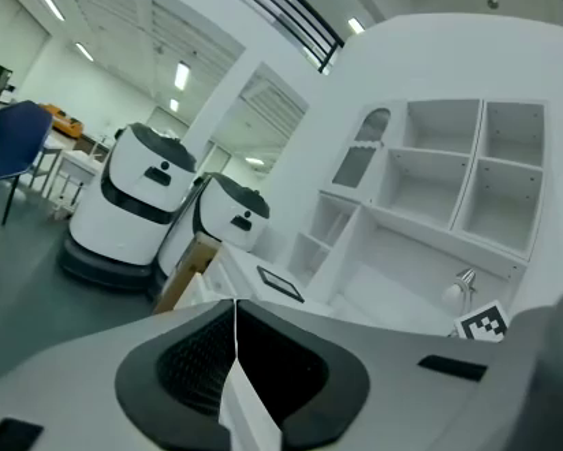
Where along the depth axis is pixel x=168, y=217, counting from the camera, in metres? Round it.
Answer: 1.21 metres from the camera.
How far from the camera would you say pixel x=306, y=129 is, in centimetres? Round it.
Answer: About 201 centimetres from the camera.
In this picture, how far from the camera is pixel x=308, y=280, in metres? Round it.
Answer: I'd say 1.20 metres.
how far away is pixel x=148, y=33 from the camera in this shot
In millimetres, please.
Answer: About 1820 millimetres from the camera.
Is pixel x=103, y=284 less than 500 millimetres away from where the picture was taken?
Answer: no
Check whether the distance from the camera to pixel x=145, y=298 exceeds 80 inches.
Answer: no
